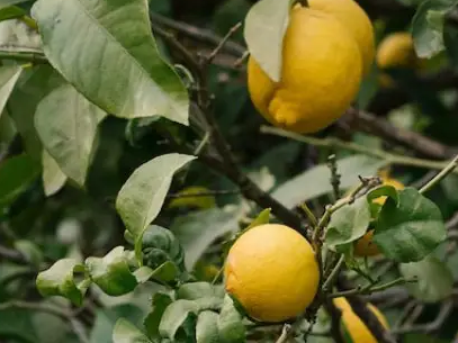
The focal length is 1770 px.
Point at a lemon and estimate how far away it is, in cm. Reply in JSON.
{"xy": [308, 74], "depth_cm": 99.3}
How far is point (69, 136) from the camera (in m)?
0.999
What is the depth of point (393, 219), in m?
0.895
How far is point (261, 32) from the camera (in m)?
0.985
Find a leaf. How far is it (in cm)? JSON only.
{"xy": [108, 46], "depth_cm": 92.0}
